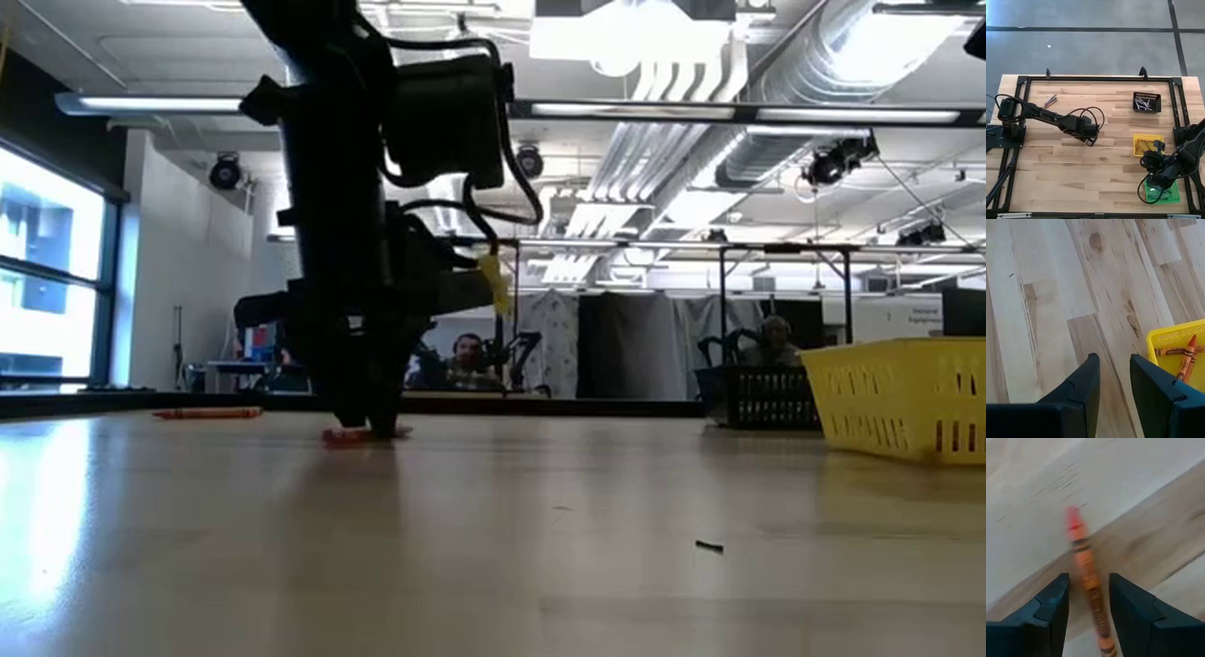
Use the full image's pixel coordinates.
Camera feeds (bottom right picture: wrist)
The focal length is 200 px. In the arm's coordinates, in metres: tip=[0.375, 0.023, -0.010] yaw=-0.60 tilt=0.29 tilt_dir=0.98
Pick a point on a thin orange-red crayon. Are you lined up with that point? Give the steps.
Thin orange-red crayon: pixel (1085, 563)
Spot straight below the gripper: (1091, 583)
Gap right in the image ~ -0.003 m
Gap up in the image ~ 0.011 m
Image right, in the arm's axes = (cos(yaw), sin(yaw)) = (cos(-0.60), sin(-0.60)) = (0.825, -0.565)
Image up, in the arm's axes = (-sin(yaw), cos(yaw)) = (0.565, 0.825)
Move = gap right * image right + gap up * image up = -0.003 * (0.825, -0.565) + 0.011 * (0.565, 0.825) = (0.004, 0.011) m
New position = tip + move = (0.375, 0.023) + (0.004, 0.011) = (0.379, 0.034) m
Length of the move = sqrt(0.004**2 + 0.011**2) = 0.012 m
Lined up (within 0.02 m)? 0.012 < 0.02, so yes
